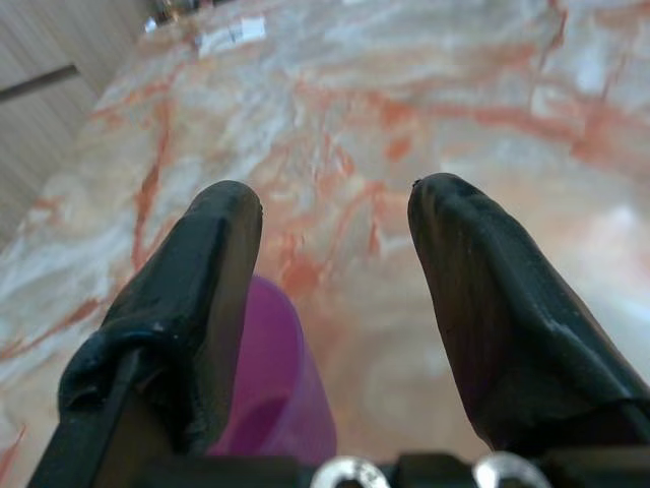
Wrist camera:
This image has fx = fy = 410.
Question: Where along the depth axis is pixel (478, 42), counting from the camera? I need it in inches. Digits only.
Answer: 15.4

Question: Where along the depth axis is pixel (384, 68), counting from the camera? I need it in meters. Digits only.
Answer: 0.411

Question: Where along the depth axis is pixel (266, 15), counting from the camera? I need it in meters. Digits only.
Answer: 0.657

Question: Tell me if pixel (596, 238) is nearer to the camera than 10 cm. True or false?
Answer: False.

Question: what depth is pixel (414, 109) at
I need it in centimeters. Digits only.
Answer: 34.3

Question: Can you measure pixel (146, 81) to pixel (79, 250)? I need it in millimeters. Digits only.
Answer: 355

